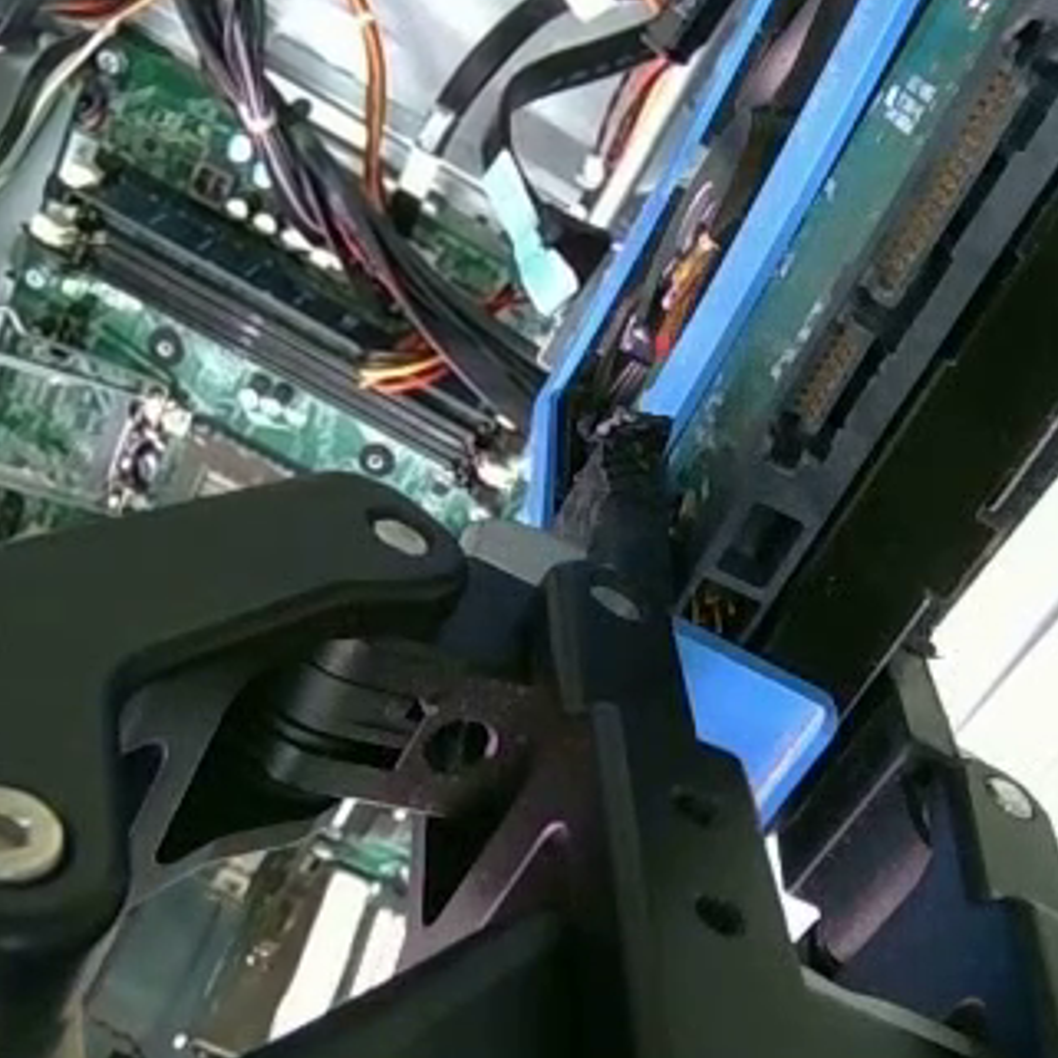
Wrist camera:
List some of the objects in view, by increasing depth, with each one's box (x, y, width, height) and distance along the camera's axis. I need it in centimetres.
1. green circuit board: [82, 40, 432, 260]; 38.2 cm
2. green circuit board: [10, 257, 481, 277]; 42.9 cm
3. green circuit board: [320, 824, 92, 69]; 51.5 cm

